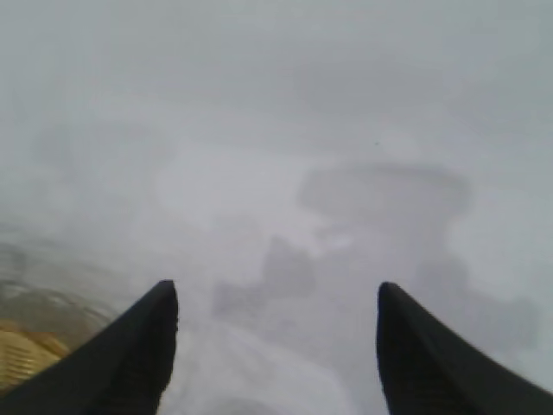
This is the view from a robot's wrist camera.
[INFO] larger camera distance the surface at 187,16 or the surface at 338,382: surface at 187,16
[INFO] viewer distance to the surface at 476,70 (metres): 0.249
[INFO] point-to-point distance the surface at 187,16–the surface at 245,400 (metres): 0.248
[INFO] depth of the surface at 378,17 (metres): 0.266
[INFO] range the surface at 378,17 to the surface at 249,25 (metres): 0.081
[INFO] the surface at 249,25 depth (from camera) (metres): 0.288
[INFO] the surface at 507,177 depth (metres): 0.238
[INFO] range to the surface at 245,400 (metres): 0.261
